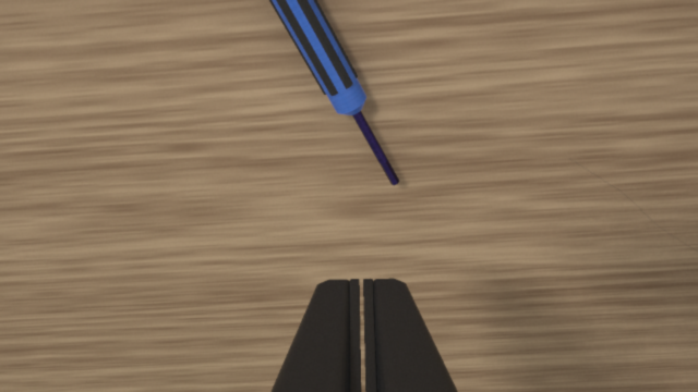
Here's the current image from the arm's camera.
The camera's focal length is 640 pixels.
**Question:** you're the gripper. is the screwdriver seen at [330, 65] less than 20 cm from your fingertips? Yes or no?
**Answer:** Yes

